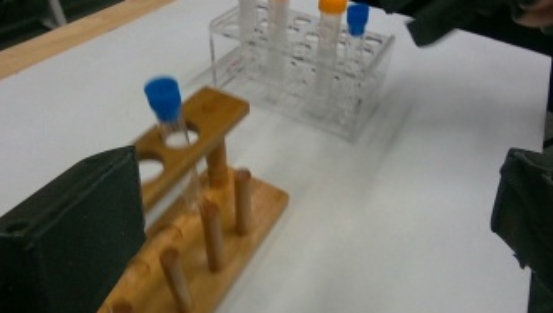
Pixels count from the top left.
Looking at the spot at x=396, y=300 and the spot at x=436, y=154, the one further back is the spot at x=436, y=154.
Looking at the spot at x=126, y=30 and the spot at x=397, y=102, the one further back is the spot at x=126, y=30.
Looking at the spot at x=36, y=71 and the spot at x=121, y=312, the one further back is the spot at x=36, y=71.
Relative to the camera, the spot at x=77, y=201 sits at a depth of 64 mm.
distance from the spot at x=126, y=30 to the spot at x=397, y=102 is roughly 348 mm
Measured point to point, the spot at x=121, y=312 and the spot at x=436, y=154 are 279 mm apart.
